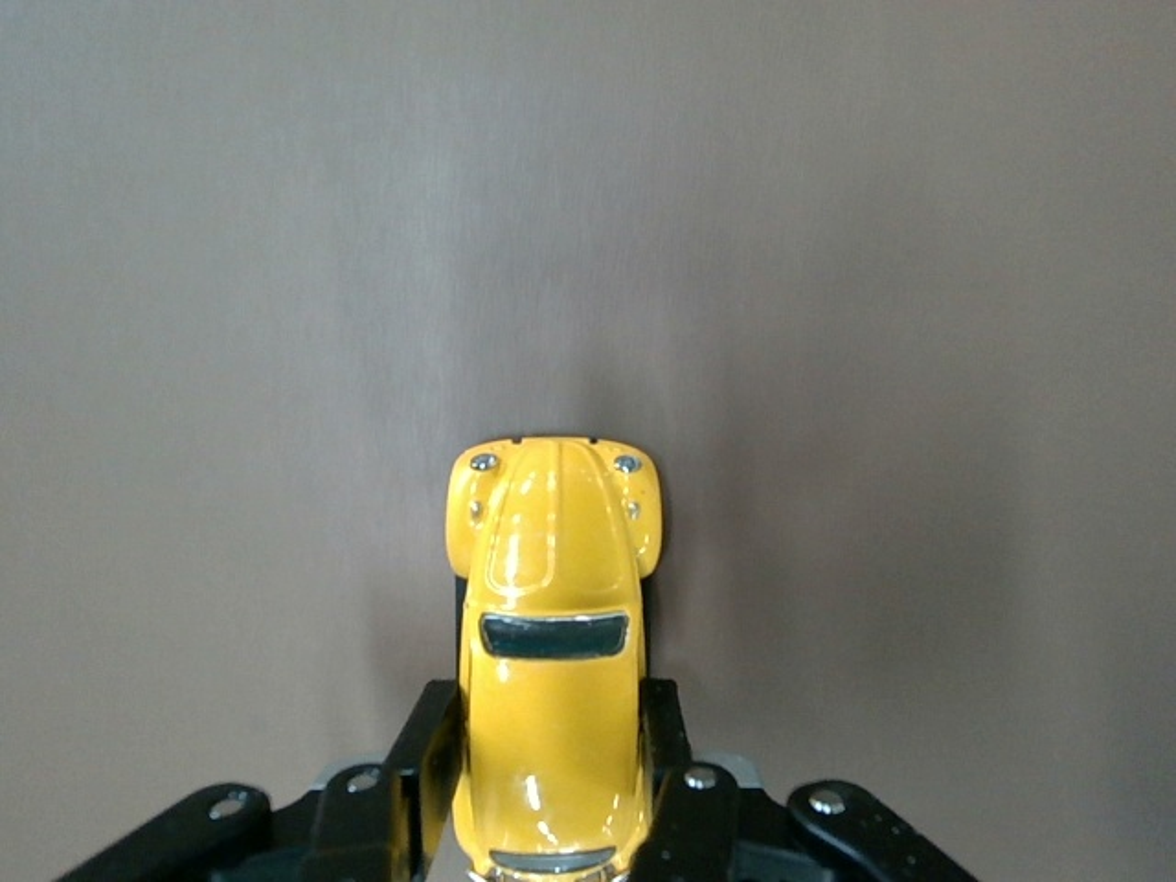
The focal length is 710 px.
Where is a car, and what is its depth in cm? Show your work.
Pixel: (548, 651)
Edges: (458, 659), (645, 659)
Apparent size = 645 - 458 = 187 px
Actual size: about 4.0 cm
Depth = focal length * actual size / apparent size = 710 * 4.0 / 187 = 15.2 cm
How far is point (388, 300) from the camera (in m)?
0.167
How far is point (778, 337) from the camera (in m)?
0.167
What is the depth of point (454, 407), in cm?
16.9
